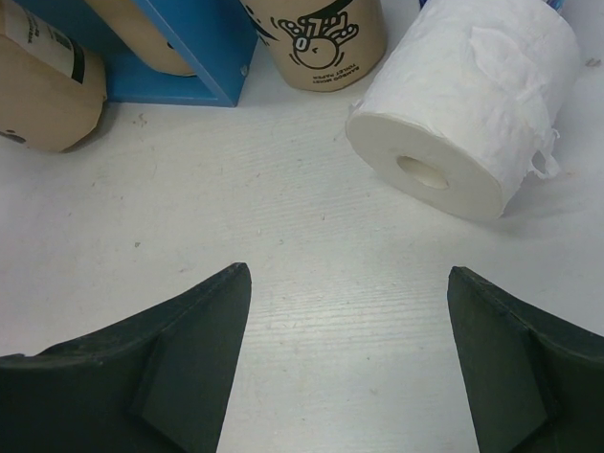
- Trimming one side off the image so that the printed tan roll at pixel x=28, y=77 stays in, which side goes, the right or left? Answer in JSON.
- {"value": "right"}
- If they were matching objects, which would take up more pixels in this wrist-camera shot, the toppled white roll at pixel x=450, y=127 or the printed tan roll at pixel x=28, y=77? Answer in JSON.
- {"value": "the toppled white roll"}
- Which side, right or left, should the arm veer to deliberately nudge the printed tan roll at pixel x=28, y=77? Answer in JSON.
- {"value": "left"}
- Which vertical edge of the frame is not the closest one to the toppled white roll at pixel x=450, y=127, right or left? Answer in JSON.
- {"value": "left"}
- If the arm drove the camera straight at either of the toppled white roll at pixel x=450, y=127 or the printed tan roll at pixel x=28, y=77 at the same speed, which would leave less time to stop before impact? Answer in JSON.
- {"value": "the toppled white roll"}
